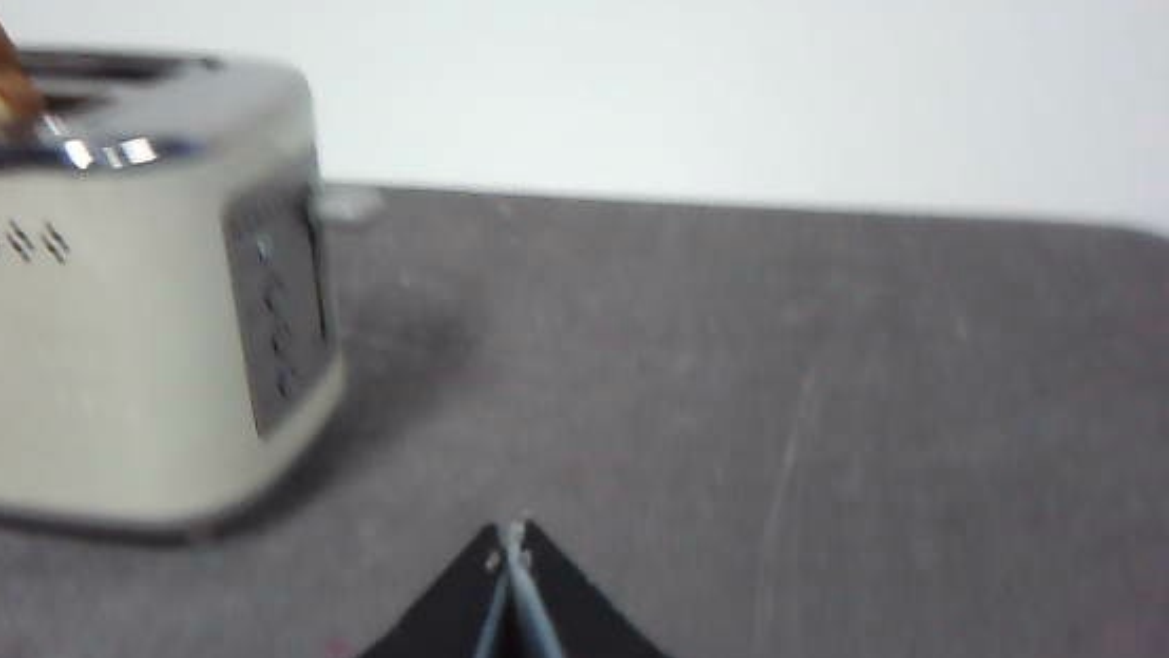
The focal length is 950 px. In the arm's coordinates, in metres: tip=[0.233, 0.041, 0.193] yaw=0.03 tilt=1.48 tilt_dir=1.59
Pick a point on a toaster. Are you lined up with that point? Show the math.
Toaster: pixel (51, 296)
Where the gripper would land, going straight down: below the image
Error right in the image ~ -0.162 m
Error up in the image ~ 0.219 m
Image right, in the arm's axes = (cos(yaw), sin(yaw)) = (cos(0.03), sin(0.03)) = (1.000, 0.030)
Image up, in the arm's axes = (-sin(yaw), cos(yaw)) = (-0.030, 1.000)
Move = error right * image right + error up * image up = -0.162 * (1.000, 0.030) + 0.219 * (-0.030, 1.000) = (-0.169, 0.214) m
New position = tip + move = (0.233, 0.041) + (-0.169, 0.214) = (0.064, 0.255) m
Length of the move = sqrt((-0.169)**2 + 0.214**2) = 0.273 m
Lined up (within 0.02 m)? 0.273 >= 0.02, so no
